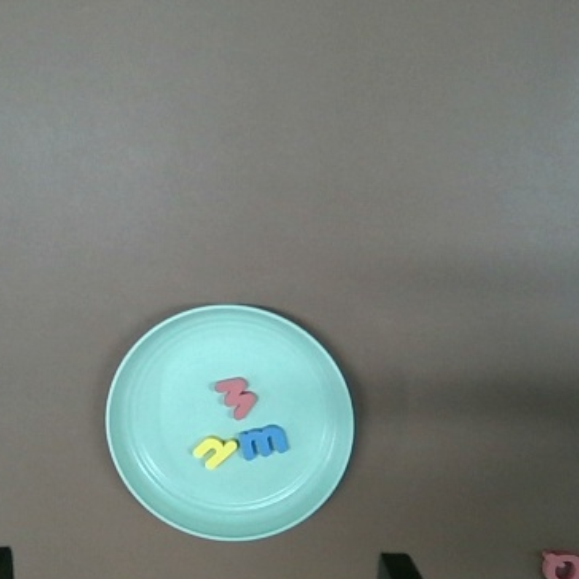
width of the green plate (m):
0.20
